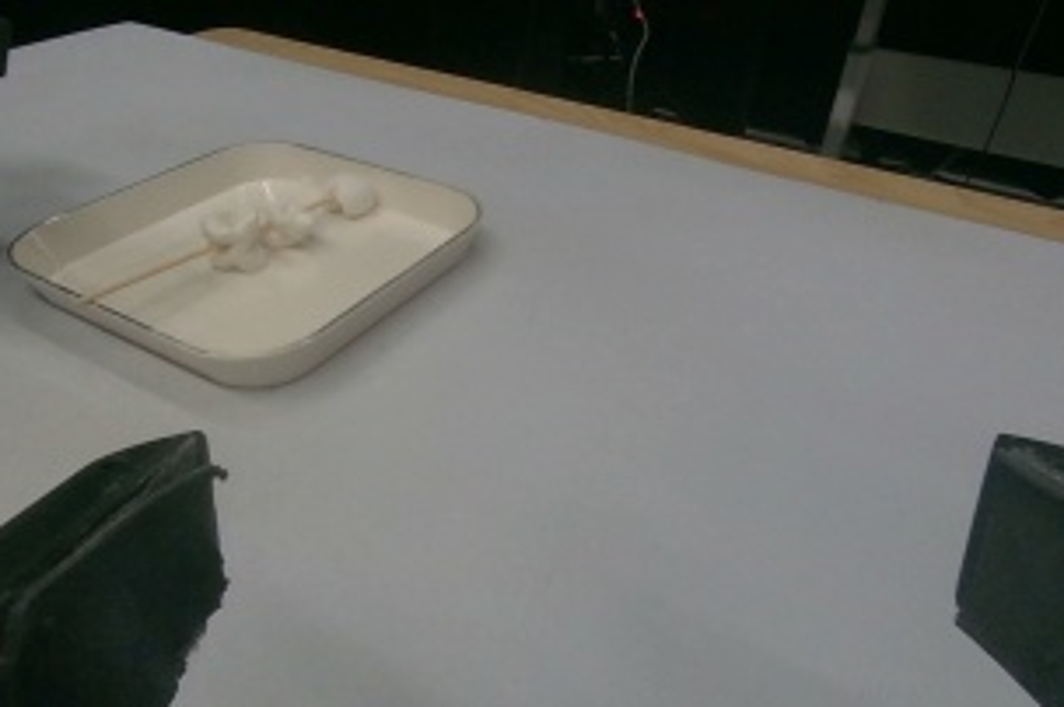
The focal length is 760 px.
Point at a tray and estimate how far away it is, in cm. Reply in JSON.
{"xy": [246, 327], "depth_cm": 28.6}
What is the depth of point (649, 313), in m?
0.30
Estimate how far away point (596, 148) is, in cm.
43.3
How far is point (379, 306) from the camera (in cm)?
28.2
